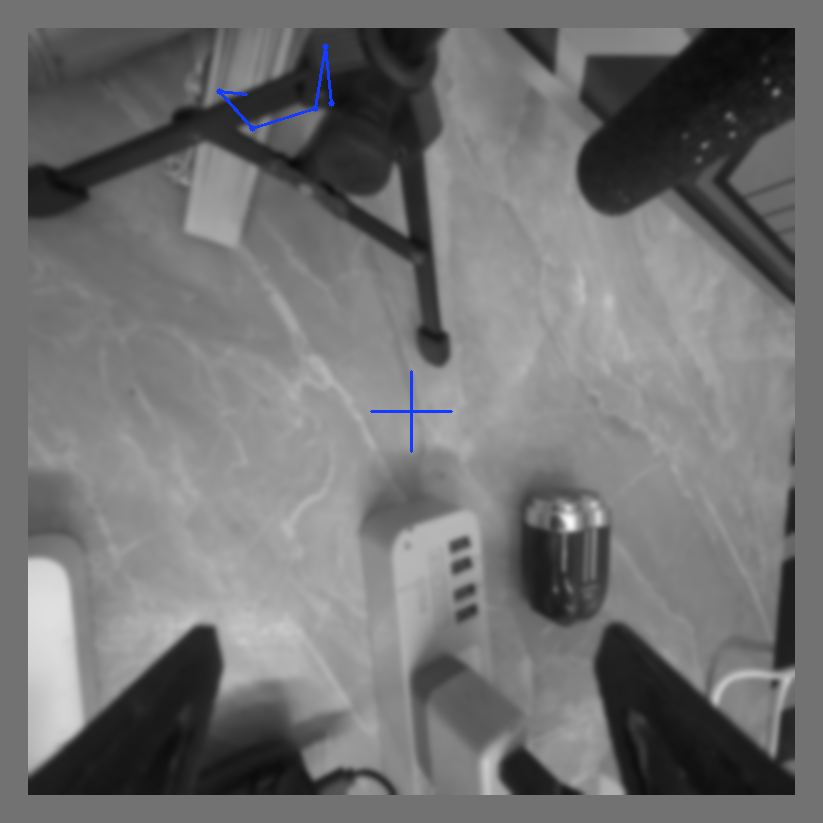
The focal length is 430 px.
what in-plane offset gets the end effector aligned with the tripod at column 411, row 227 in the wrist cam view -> 0.001 metres left; 0.071 metres up
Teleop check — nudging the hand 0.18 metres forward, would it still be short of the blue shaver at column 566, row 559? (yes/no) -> no
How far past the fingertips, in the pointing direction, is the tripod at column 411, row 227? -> about 0.110 metres
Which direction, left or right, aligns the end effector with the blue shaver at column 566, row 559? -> right
